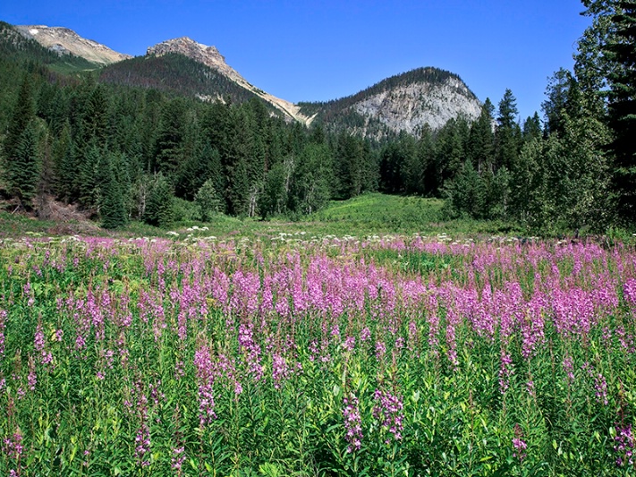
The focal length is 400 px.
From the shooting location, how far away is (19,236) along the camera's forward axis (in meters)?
24.3

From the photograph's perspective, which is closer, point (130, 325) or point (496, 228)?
point (130, 325)

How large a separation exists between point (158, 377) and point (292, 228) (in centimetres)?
3454

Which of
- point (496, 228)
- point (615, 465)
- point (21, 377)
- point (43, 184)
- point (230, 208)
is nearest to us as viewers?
point (615, 465)

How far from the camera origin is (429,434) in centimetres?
274

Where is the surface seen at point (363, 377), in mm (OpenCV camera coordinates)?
(381, 1156, 3364)

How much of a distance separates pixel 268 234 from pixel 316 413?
27242mm

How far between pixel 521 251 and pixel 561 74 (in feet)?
101

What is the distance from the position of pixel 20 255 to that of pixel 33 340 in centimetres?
621

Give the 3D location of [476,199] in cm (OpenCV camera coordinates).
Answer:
(1985, -492, 5019)

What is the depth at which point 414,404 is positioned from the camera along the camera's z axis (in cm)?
316

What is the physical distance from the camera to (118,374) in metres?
4.30

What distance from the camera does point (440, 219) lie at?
148 feet

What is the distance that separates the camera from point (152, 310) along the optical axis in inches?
238

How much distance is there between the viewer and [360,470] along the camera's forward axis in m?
2.89

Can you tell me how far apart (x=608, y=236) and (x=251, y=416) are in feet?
55.3

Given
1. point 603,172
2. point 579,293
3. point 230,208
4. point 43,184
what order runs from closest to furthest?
point 579,293 → point 603,172 → point 43,184 → point 230,208

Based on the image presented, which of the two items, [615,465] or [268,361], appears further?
[268,361]

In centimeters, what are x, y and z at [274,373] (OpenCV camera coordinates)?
(-38, 119, 357)

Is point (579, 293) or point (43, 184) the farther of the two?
point (43, 184)

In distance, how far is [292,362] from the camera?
13.3 ft

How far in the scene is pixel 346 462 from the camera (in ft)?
9.10

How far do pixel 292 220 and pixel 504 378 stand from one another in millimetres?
52228
